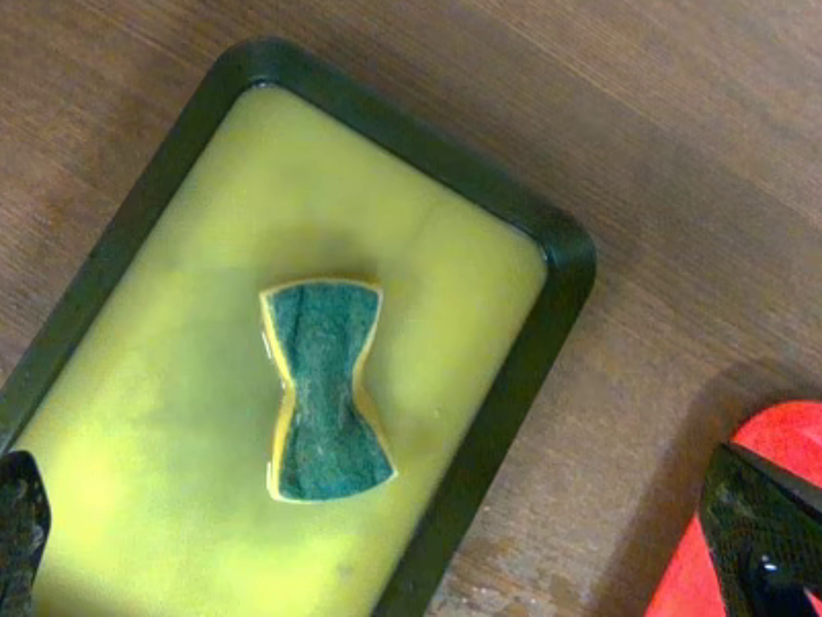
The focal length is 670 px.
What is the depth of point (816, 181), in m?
0.366
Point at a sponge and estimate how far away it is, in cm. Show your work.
Location: (320, 310)
Edges: (323, 279), (332, 498)
Apparent span = √((332 - 323)² + (498 - 279)²) = 219 px
Physical span ≈ 9.1 cm
Distance = focal length · physical span / apparent span = 670 · 9.1 / 219 = 27.8 cm
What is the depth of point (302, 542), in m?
0.298
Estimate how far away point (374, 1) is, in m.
0.339
